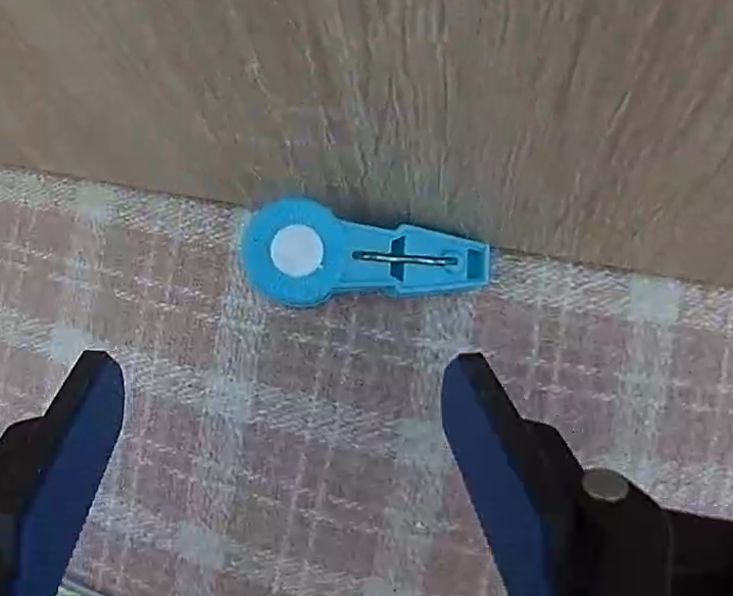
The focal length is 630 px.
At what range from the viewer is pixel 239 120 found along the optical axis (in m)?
0.10

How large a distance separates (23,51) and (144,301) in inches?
2.79

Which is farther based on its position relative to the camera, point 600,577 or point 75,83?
point 75,83

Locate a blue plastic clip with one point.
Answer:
(359, 253)

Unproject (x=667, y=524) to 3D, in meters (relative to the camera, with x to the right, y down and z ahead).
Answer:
(0.041, 0.032, 0.075)

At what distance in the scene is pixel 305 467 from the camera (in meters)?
0.14

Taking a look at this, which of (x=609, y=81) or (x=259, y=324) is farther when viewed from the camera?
(x=259, y=324)

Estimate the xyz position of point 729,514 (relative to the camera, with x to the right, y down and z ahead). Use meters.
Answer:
(0.082, 0.051, 0.118)

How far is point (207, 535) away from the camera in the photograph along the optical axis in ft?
0.45

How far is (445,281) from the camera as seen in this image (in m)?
0.12

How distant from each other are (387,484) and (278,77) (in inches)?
3.46

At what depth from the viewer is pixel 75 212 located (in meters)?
0.15

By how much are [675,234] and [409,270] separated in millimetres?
51

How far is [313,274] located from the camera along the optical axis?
0.11 metres

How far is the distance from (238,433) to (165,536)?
0.03 metres

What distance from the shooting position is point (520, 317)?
0.13 meters

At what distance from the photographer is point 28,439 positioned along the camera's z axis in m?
0.08

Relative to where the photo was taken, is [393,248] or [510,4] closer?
[510,4]
